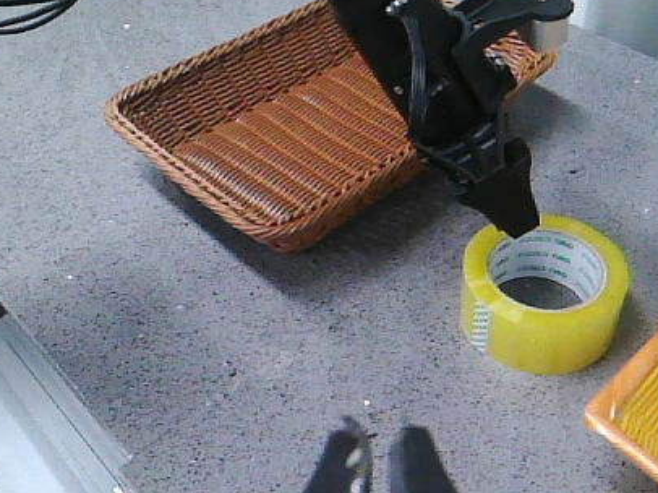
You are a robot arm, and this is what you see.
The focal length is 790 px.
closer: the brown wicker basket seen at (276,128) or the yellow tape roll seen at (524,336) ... yellow tape roll
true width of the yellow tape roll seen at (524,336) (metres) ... 0.104
